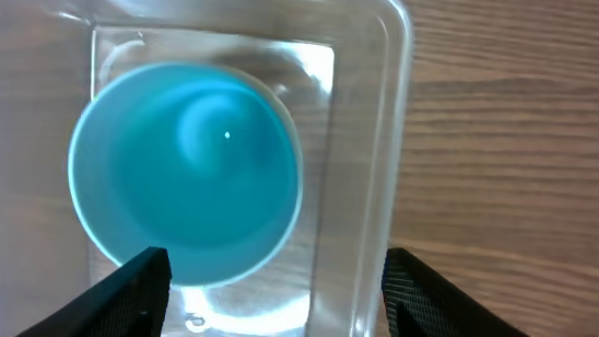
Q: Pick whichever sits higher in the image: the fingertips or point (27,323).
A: In the image, the fingertips appear higher than point (27,323).
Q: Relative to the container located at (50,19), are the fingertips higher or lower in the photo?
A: In the photo, the fingertips appear lower than the container located at (50,19).
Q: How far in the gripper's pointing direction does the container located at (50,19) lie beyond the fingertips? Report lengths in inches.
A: About 6.6in along the axis.
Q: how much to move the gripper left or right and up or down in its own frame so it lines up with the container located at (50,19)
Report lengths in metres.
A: Move 0.143m left and 0.047m up.
